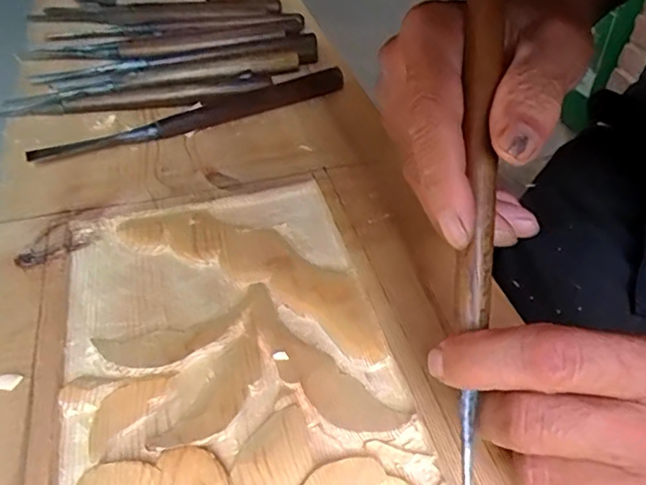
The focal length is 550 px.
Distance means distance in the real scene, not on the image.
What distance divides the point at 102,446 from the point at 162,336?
0.065 m

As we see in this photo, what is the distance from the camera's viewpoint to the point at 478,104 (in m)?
0.218

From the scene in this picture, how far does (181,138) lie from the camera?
43.8 cm

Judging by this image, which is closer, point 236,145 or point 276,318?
point 276,318

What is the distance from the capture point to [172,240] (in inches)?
14.03

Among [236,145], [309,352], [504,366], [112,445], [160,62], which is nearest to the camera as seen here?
[504,366]

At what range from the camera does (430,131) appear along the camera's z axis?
21.1cm

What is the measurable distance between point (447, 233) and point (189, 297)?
0.578ft

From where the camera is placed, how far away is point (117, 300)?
329mm

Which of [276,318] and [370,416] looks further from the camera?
[276,318]

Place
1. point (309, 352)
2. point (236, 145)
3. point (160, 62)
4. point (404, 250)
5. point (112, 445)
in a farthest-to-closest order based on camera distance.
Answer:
1. point (160, 62)
2. point (236, 145)
3. point (404, 250)
4. point (309, 352)
5. point (112, 445)

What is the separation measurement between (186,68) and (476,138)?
35.6cm

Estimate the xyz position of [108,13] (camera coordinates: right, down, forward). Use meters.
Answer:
(-0.241, -0.258, 0.624)

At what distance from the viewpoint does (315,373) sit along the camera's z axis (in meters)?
0.284

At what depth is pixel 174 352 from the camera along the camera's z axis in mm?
294

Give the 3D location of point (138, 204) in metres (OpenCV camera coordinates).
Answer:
(-0.127, -0.026, 0.382)

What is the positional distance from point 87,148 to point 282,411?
0.269 m

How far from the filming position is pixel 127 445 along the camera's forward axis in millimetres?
262

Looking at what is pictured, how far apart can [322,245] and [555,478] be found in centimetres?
20.3

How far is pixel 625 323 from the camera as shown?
32.7cm

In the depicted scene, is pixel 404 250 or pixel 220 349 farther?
pixel 404 250

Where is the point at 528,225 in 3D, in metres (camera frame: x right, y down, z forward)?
(0.090, -0.007, 0.244)

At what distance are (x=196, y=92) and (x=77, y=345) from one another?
0.251 m
